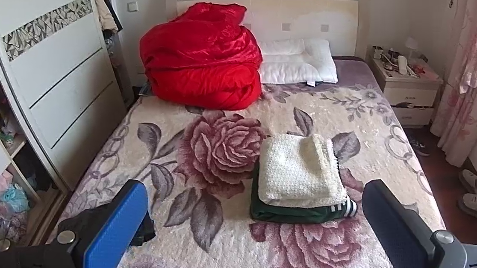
Input: What is the depth value of the fluffy white garment at (297, 168)?
Output: It's roughly 82.3 cm from the lens.
Input: What's the spatial distance between the fluffy white garment at (297, 168) and the white wardrobe at (50, 110)?
Output: approx 143.9 cm
Input: Looking at the fluffy white garment at (297, 168), how wide is it?
Output: Around 26.0 cm across.
Input: Find the distance between the white wardrobe at (50, 110) and the camera.
Output: Around 124.4 cm.
